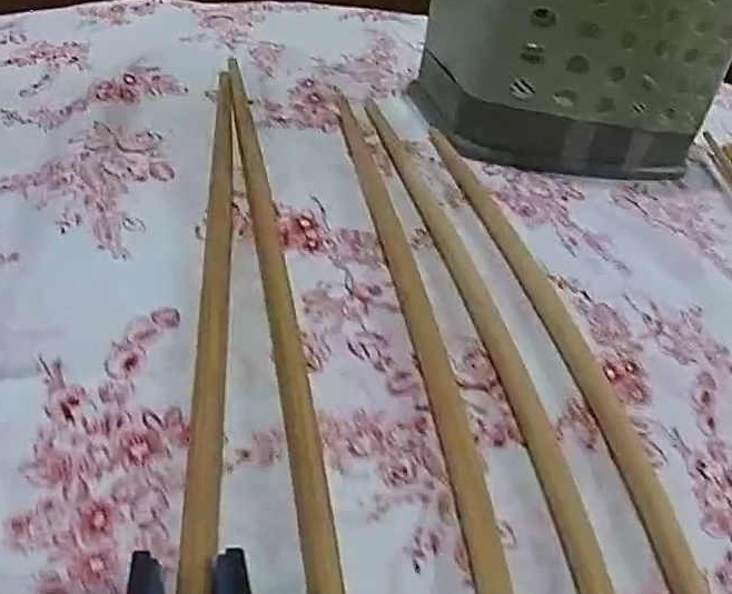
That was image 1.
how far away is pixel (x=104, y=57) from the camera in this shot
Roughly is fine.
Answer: Depth: 275 mm.
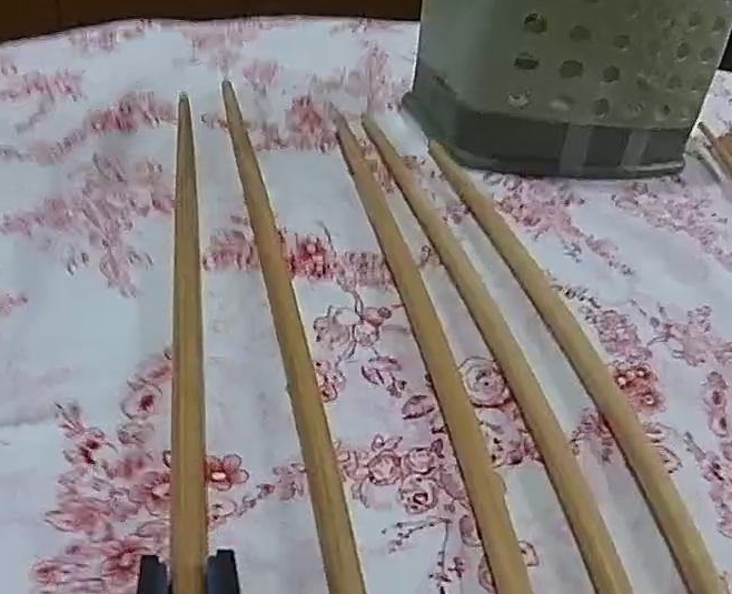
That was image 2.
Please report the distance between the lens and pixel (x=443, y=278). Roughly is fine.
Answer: Depth: 208 mm.
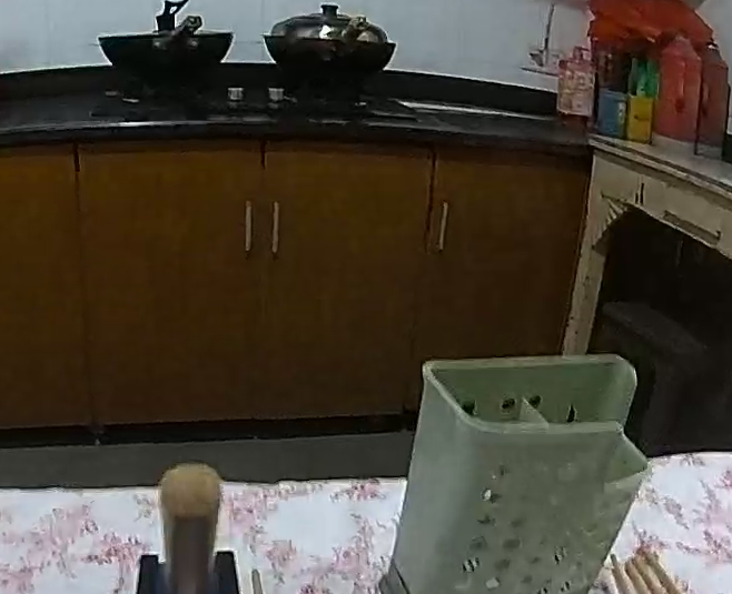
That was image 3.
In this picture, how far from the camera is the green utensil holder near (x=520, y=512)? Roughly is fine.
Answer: I'd estimate 313 mm.
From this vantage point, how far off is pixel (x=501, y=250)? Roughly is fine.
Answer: Somewhere near 1626 mm.
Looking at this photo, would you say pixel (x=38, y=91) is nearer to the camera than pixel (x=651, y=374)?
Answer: No.
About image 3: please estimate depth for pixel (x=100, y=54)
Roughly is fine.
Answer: 1704 mm from the camera.
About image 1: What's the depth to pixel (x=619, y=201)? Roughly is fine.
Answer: Maybe 262 mm.
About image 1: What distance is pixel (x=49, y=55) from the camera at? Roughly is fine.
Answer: The camera is 272 mm from pixel (x=49, y=55).
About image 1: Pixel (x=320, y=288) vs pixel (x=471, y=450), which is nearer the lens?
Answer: It's pixel (x=471, y=450).
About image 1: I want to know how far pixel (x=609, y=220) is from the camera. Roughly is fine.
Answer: It's 248 mm away.
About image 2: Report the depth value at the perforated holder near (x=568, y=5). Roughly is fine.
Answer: 217 mm or so.
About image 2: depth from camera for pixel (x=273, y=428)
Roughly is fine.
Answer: I'd say 157 mm.
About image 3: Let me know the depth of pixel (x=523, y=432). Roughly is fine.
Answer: Pixel (x=523, y=432) sits about 292 mm away.
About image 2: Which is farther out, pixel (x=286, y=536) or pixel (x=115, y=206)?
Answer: It's pixel (x=115, y=206).
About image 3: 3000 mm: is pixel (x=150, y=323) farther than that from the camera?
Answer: No.
